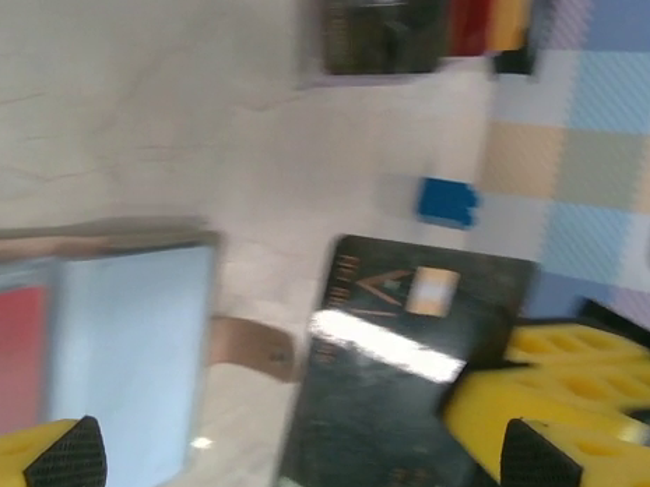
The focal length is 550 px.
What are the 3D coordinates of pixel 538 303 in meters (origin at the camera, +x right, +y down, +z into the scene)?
(0.268, 0.075, 0.700)

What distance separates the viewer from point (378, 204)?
1.246 feet

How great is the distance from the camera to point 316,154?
0.288 metres

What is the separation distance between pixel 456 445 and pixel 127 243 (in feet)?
0.393

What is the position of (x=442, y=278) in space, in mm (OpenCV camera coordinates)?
(26, 8, 122)

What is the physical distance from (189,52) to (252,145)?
0.178 ft

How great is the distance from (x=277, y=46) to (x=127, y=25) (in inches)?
3.34

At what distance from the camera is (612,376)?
14.3 cm

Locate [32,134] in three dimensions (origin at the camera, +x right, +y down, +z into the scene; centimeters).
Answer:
(-7.9, -2.9, 14.4)

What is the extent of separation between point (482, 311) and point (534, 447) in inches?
1.89

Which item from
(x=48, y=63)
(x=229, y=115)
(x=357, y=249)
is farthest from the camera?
(x=229, y=115)

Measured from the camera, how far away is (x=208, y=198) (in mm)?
216

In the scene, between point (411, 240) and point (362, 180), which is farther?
point (411, 240)

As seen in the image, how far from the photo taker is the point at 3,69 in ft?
0.436

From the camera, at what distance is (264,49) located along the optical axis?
0.751 feet

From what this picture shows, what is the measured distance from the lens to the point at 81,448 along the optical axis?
0.271ft

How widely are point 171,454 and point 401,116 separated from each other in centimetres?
27.1

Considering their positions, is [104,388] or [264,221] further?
[264,221]

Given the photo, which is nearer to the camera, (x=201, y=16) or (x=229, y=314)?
(x=201, y=16)

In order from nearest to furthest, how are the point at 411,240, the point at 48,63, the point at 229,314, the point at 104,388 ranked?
the point at 48,63
the point at 104,388
the point at 229,314
the point at 411,240

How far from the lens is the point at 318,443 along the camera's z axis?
4.99 inches

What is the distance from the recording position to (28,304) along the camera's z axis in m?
0.144

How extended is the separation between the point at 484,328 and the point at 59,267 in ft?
0.386
